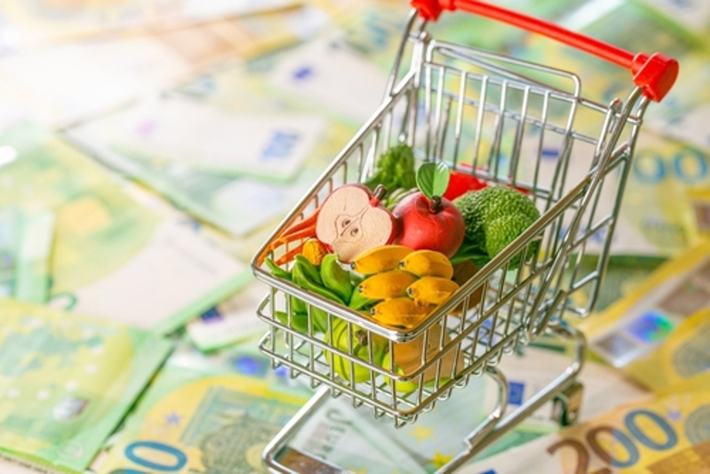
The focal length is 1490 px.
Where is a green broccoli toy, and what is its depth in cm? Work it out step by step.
Position in the image: (494, 223)
Endpoints: (452, 260), (523, 194)
Span in the image = √((523 - 452)² + (260 - 194)²) = 97 px
Real span ≈ 2.7 cm
Depth = focal length · real span / span in the image = 1490 · 2.7 / 97 = 41.5 cm
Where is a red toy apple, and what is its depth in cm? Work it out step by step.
Position in the image: (430, 214)
Endpoints: (426, 163), (432, 249)
Span in the image = √((432 - 426)² + (249 - 163)²) = 86 px
Real span ≈ 2.3 cm
Depth = focal length · real span / span in the image = 1490 · 2.3 / 86 = 39.8 cm
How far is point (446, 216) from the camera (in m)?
0.40
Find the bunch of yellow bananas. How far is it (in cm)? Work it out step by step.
Position in the image: (403, 283)
Endpoints: (351, 267), (457, 288)
Span in the image = √((457 - 351)² + (288 - 267)²) = 108 px
Real span ≈ 2.8 cm
Depth = focal length · real span / span in the image = 1490 · 2.8 / 108 = 38.6 cm
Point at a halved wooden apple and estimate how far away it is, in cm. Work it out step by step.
Position in the image: (354, 221)
Endpoints: (315, 229), (391, 214)
Span in the image = √((391 - 315)² + (229 - 214)²) = 77 px
Real span ≈ 2.1 cm
Depth = focal length · real span / span in the image = 1490 · 2.1 / 77 = 40.6 cm
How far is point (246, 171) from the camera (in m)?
0.60
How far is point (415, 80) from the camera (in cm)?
45.1
